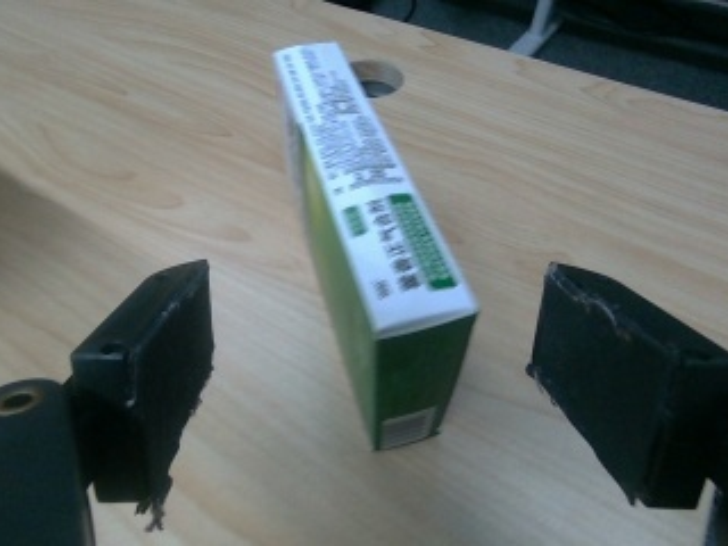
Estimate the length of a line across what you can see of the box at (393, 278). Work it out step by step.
Real size ≈ 15.6 cm
Endpoints: (320, 43), (438, 423)
Size in pixels = √((438 − 320)² + (423 − 43)²) = 398 px
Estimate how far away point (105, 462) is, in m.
0.072
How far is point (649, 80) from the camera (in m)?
1.335
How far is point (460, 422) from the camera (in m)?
0.200
